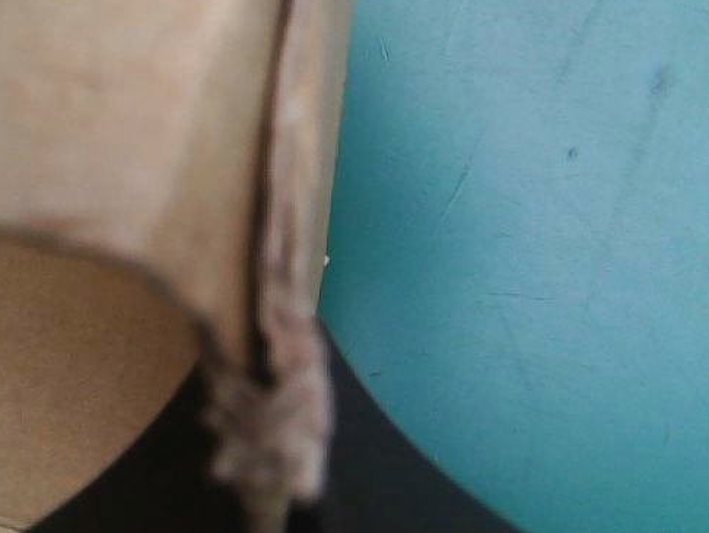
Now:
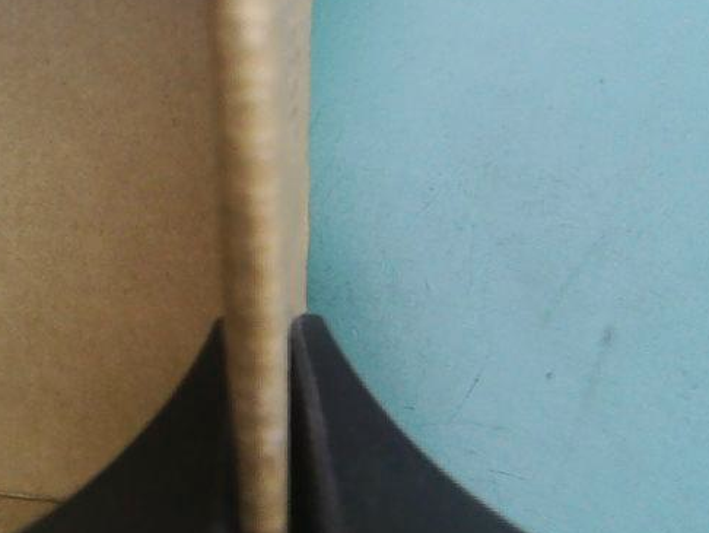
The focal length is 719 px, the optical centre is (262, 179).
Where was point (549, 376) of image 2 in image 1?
[571, 153]
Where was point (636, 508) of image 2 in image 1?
[704, 317]
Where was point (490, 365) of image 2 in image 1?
[484, 152]
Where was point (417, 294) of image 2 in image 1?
[369, 66]
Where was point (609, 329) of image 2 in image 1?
[662, 69]
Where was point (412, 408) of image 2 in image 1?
[376, 227]
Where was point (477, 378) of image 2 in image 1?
[465, 173]
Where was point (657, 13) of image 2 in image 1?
out of view
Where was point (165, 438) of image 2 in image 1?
on the gripper
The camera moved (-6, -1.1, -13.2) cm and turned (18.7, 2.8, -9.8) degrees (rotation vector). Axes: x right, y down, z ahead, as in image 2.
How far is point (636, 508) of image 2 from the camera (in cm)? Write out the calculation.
Match in image 1: (704, 317)
Lens distortion: small
Without the rotation = (704, 317) rotated by (-18.7, -2.8, 9.8) degrees = (662, 661)
Parallax in y = 661 - 508 = 153 px
Pixels from centre = 661 - 179 = 482 px
Depth = (focal length * move down - pixels from centre * move ahead) / parallax = (719 * (-1.1) - 482 * (-13.2)) / 153 = (-790.9 - (-6362.4)) / 153 = 5571.5 / 153 = 36.4 cm
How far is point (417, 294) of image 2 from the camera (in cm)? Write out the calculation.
Match in image 1: (369, 66)
Lens distortion: small
Without the rotation = (369, 66) rotated by (-18.7, -2.8, 9.8) degrees = (331, 319)
Parallax in x = 331 - 417 = -86 px
Pixels from centre = 331 - 262 = 69 px
Depth = (focal length * move right - pixels from centre * move ahead) / parallax = (719 * (-6) - 69 * (-13.2)) / (-86) = (-4314 - (-910.8)) / (-86) = -3403.2 / (-86) = 39.6 cm
